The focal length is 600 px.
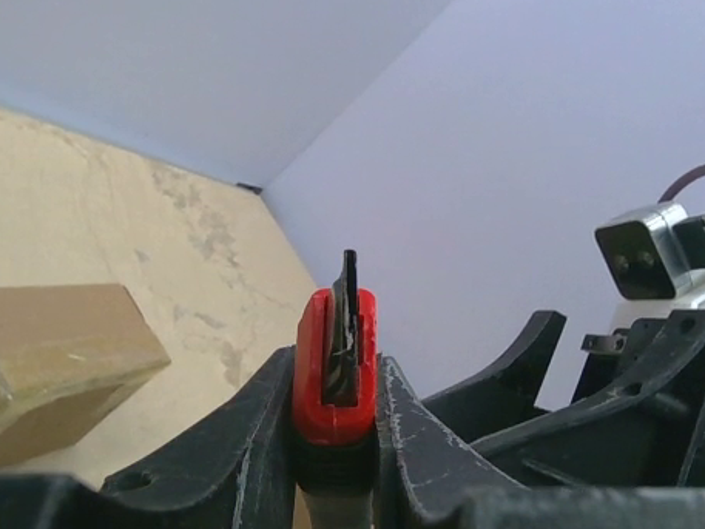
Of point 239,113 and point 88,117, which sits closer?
point 88,117

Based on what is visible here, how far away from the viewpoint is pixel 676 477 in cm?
20.2

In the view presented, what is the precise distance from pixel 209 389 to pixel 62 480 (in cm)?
53.5

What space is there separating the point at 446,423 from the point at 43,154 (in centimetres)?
50.6

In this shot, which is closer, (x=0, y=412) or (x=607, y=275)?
(x=0, y=412)

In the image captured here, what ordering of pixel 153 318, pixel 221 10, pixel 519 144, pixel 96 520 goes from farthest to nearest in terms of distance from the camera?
1. pixel 519 144
2. pixel 221 10
3. pixel 153 318
4. pixel 96 520

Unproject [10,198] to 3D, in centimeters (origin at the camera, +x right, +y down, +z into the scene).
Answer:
(-29.5, -5.7, 52.3)

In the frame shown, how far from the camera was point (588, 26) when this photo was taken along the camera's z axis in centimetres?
80.7

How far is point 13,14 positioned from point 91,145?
154mm

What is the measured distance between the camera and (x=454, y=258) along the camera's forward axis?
33.62 inches

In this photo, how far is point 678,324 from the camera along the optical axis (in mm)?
222

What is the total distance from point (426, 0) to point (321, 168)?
0.30m

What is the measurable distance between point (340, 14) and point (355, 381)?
77.8 cm

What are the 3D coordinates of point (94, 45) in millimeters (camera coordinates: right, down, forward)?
(-271, -231, 641)

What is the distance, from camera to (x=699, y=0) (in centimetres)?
74.6

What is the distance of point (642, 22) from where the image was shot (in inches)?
30.52

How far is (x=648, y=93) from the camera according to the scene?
0.76 m

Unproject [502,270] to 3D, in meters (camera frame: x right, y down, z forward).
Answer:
(0.205, 0.009, 0.820)

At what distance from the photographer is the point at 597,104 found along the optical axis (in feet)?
2.59

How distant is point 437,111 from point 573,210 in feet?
0.83

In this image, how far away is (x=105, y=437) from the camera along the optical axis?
429 millimetres

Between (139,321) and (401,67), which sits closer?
(139,321)

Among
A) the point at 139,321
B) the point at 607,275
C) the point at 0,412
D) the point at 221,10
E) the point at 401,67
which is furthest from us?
the point at 401,67
